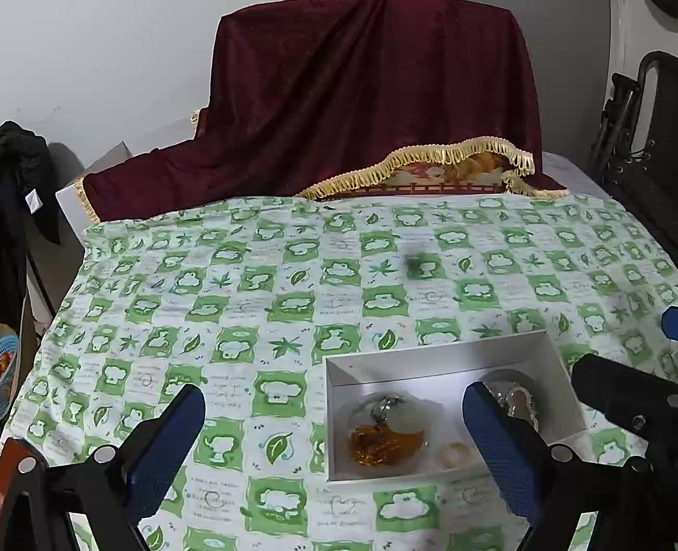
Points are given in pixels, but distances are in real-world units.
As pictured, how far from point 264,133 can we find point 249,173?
0.060 meters

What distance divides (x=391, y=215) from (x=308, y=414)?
11.02 inches

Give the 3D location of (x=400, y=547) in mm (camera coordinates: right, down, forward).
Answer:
(42, 179, 154)

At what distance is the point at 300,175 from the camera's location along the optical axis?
44.1cm

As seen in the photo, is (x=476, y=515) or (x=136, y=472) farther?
(x=476, y=515)

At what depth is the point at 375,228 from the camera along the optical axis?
1.333 ft

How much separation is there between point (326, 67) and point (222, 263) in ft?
0.915

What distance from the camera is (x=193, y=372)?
26.6cm

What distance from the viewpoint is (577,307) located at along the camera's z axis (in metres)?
0.282

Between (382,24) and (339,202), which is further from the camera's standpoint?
(339,202)

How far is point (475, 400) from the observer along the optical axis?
0.099 metres

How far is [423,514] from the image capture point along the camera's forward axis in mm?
170

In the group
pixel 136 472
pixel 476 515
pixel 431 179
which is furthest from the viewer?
pixel 431 179

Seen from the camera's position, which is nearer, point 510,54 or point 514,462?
point 514,462

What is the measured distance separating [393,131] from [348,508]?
0.427 meters

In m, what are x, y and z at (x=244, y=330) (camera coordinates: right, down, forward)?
(-0.093, 0.052, 0.300)

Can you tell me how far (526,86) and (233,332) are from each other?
0.484 meters

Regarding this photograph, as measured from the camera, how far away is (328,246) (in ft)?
1.271

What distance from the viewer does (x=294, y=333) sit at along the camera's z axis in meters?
0.296

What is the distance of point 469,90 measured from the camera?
1.157ft

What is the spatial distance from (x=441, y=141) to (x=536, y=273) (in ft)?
0.700

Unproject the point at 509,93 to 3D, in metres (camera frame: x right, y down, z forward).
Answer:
(0.235, -0.258, 0.348)

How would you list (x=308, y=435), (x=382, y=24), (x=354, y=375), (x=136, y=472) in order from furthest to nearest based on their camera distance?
(x=382, y=24) > (x=354, y=375) > (x=308, y=435) > (x=136, y=472)
